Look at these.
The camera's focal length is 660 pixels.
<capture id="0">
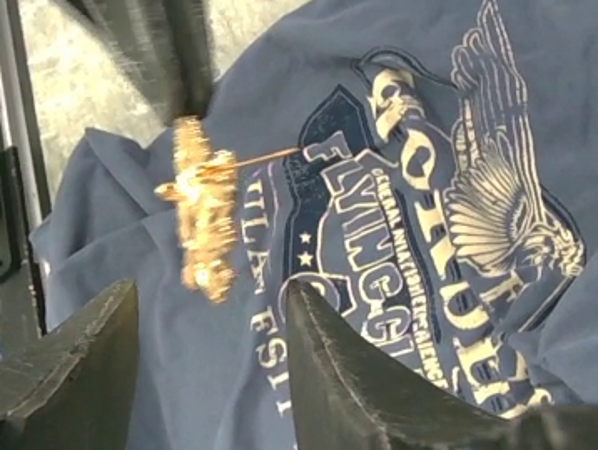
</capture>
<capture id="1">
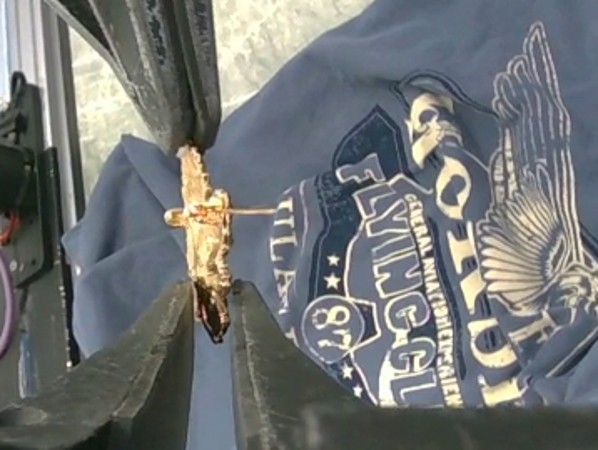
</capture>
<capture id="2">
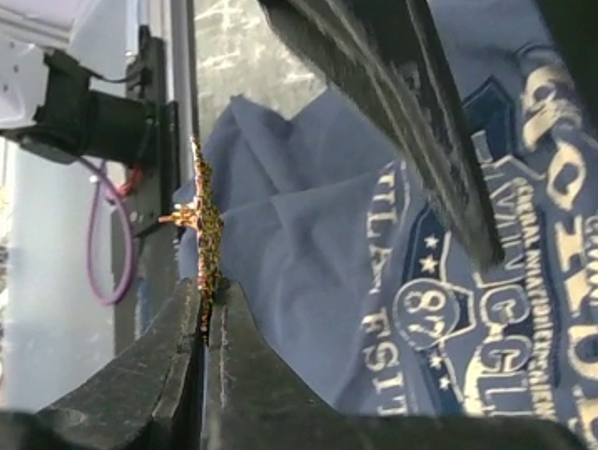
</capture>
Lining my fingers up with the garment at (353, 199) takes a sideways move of 7.3 centimeters to the right.
